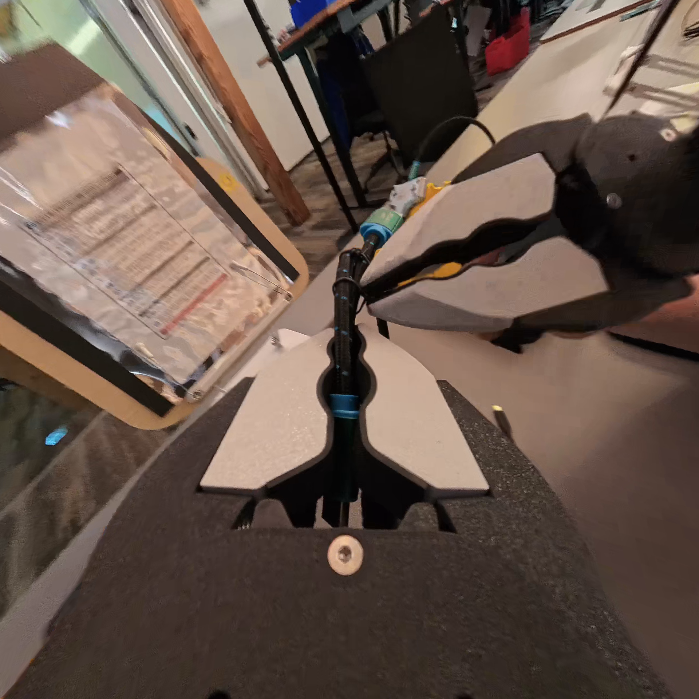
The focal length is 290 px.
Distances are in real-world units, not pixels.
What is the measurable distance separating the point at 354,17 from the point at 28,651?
2917 millimetres

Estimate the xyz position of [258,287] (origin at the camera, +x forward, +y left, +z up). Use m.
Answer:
(0.446, 0.139, 0.094)

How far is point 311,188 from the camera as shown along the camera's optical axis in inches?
152.58

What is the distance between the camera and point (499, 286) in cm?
11.3

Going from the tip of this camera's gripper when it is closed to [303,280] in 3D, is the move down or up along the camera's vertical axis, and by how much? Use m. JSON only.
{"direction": "up", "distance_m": 0.107}

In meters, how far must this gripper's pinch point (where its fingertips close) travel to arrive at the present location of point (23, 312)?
0.39

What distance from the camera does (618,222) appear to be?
0.12m

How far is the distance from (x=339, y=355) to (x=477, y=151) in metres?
1.07

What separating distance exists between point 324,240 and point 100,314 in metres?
2.47

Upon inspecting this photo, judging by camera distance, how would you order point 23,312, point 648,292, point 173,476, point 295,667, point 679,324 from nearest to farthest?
point 295,667
point 173,476
point 648,292
point 679,324
point 23,312

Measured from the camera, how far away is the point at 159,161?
375mm

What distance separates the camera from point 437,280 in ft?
0.37

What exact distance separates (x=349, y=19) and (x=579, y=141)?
8.440 ft

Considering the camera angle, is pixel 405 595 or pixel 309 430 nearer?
pixel 405 595

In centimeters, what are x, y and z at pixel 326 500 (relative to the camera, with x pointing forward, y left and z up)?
(10.0, 0.8, -5.2)

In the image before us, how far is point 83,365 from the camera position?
0.35 meters

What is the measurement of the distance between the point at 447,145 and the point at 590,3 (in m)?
0.95

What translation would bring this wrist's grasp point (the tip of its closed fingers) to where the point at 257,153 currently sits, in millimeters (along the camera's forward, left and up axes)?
(2491, 825, 1756)

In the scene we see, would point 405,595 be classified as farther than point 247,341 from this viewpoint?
No

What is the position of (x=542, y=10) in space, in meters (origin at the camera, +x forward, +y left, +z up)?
(4.272, -2.819, 4.945)

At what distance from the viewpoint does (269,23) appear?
4135 millimetres

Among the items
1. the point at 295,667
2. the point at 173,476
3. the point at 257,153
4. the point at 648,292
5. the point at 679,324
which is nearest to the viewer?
the point at 295,667

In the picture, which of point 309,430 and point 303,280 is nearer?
point 309,430

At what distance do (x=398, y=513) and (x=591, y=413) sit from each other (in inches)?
13.58

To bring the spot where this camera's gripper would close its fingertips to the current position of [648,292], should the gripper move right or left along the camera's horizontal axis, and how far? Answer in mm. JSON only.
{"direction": "right", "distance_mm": 118}

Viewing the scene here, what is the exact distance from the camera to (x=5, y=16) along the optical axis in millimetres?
2444

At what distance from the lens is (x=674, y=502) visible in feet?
0.81
